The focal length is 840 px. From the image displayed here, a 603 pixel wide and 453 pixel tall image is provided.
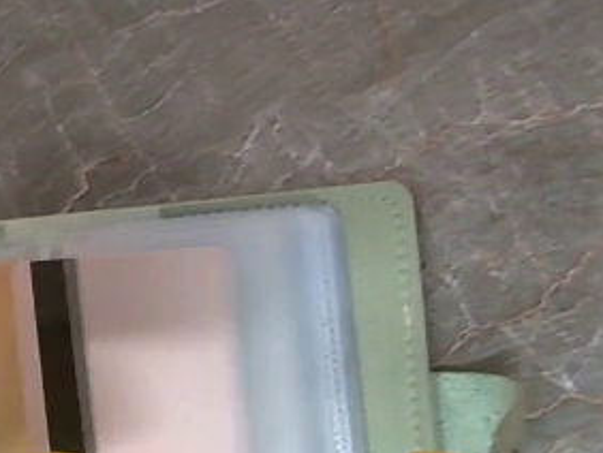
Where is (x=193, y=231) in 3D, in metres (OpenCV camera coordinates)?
(-0.025, 0.001, 0.189)

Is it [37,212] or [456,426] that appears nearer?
[456,426]

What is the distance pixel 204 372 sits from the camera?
18.8 cm

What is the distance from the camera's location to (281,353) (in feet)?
0.606

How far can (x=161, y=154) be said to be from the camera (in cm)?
19.6

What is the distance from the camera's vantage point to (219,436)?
188mm

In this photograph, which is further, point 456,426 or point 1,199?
point 1,199

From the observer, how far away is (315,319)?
7.20 inches

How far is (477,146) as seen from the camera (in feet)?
0.587

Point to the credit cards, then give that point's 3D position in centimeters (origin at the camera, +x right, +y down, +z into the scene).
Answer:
(157, 419), at (-3.3, 4.4, 19.1)

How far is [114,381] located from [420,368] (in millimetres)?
70

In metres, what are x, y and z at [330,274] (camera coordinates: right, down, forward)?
(0.006, 0.010, 0.182)

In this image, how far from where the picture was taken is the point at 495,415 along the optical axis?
18.0 cm

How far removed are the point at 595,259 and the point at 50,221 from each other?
12.5 cm

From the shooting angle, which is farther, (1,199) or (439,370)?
(1,199)

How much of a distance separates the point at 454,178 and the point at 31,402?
11.2cm

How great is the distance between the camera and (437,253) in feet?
0.599

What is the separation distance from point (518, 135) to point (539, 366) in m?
0.048
